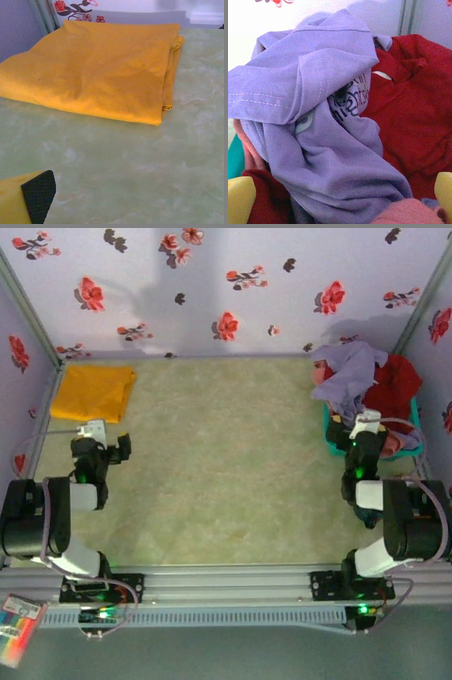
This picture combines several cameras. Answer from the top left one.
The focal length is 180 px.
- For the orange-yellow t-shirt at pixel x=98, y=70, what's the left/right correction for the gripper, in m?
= left: 0.059
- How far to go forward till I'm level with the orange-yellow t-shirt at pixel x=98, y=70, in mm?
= 168
